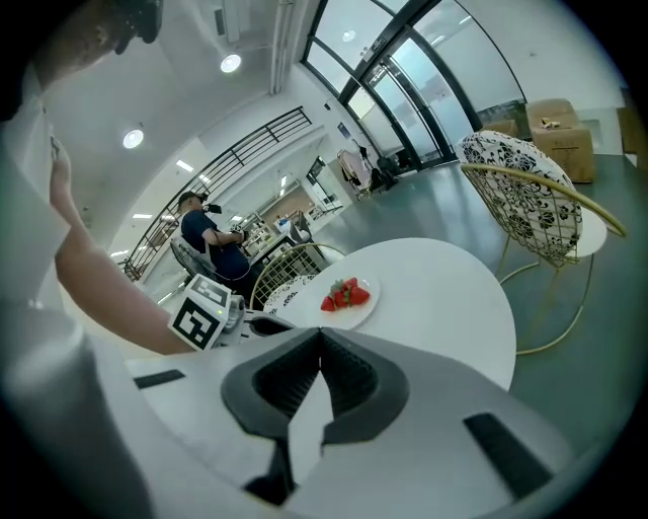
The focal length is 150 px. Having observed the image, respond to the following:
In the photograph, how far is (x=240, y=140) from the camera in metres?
3.210

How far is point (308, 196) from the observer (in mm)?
4554

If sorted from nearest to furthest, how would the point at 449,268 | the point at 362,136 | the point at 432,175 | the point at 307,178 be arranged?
the point at 449,268 → the point at 432,175 → the point at 362,136 → the point at 307,178

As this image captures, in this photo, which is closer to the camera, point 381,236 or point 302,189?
point 381,236

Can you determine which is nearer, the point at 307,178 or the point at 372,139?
the point at 372,139

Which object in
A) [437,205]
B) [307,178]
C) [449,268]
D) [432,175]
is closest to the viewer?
[449,268]

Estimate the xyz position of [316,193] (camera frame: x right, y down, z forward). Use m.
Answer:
(-0.206, -2.106, 4.582)

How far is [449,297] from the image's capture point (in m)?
0.165

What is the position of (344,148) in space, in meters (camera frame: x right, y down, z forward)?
(0.573, -2.922, 3.468)

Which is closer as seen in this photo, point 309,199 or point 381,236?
point 381,236

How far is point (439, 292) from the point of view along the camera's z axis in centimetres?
18.2

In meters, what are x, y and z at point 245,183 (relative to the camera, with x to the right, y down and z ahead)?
(-1.988, -1.949, 3.444)

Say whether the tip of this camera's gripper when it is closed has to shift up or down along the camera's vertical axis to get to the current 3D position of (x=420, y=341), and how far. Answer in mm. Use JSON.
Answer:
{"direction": "down", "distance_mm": 49}

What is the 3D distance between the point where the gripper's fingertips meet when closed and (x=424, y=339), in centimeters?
15.0

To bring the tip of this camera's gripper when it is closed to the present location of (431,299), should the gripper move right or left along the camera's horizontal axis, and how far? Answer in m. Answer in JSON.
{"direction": "right", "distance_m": 0.161}

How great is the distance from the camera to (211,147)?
302.1cm

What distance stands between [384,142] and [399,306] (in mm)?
4056

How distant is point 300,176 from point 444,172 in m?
3.793

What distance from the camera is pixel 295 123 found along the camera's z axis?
11.520ft

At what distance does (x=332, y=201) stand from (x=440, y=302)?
492.3cm

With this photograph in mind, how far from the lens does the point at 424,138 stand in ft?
6.854

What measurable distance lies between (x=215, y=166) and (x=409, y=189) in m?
4.700

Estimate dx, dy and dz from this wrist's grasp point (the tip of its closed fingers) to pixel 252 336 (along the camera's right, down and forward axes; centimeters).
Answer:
(-8.5, 4.7, 7.2)

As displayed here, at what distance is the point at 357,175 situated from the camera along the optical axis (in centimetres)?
348.2

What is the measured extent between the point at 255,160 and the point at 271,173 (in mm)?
638

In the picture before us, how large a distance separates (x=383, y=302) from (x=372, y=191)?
3783 mm

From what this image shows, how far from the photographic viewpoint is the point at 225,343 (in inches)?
5.81
